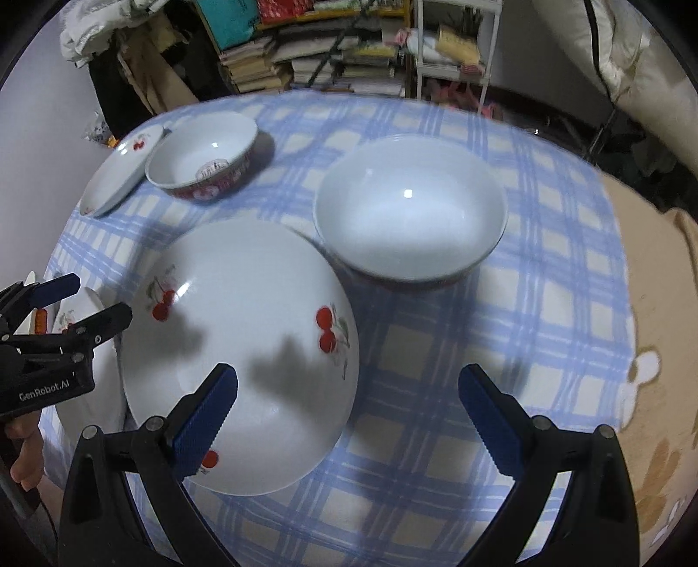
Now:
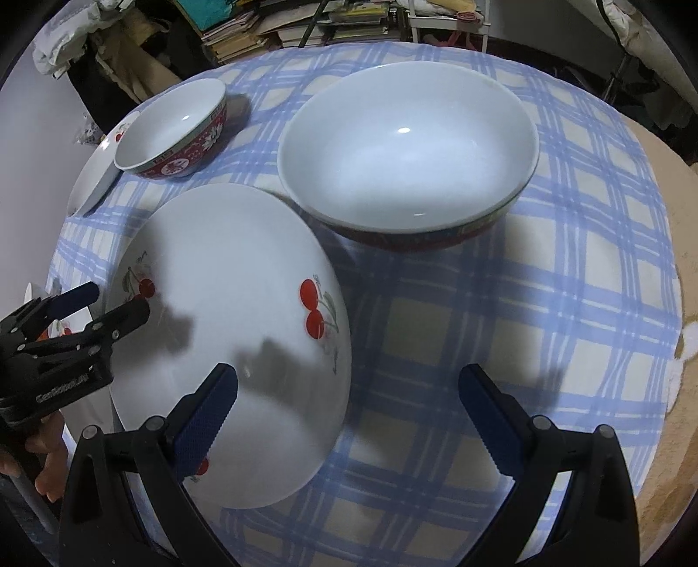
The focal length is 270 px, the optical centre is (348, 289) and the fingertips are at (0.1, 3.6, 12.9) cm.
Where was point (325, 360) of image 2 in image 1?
[335, 369]
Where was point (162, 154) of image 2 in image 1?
[200, 182]
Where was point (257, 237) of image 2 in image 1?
[282, 267]
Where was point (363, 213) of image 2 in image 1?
[374, 260]
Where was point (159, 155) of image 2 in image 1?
[197, 182]
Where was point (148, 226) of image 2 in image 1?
[180, 243]
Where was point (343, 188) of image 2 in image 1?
[359, 238]
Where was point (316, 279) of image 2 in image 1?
[333, 307]
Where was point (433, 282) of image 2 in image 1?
[420, 315]
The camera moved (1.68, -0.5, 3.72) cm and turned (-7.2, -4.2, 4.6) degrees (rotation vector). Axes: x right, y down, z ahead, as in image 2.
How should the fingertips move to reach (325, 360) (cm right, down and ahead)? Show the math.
In image 1: (335, 369)
Lens distortion: small
With the camera's turn undone = (335, 369) rotated by (7.2, 4.2, -4.6) degrees = (360, 333)
Shift in x = 360 - 325 = 35 px
Pixels from centre = 360 - 348 = 12 px
Depth = (focal length · move right - pixels from centre · move ahead) / shift = (270 · 1.68 - 12 · 3.72) / 35 = (453.6 - 44.64) / 35 = 408.96 / 35 = 11.7 cm
Right of the camera = (x - centre x) · depth / focal length = (325 - 348) · 11.7 / 270 = -1.0 cm
Down from the camera = (y - centre y) · depth / focal length = (360 - 289) · 11.7 / 270 = 3.1 cm
From the fingertips = (right, down, depth) - fingertips = (-1.0, 3.1, 11.7) - (0.1, 3.6, 12.9) = (-1.1, -0.5, -1.2) cm
Between the fingers? yes
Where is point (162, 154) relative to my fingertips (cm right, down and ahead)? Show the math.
In image 1: (200, 182)
Lens distortion: too large to triangulate
Estimated depth ≈ 13.7 cm
Right of the camera ≈ -13.0 cm
Down from the camera ≈ -9.4 cm
From the fingertips = (right, down, depth) - fingertips = (-13.0, -9.4, 13.7) - (0.1, 3.6, 12.9) = (-13.1, -13.0, 0.8) cm
Between the fingers? no
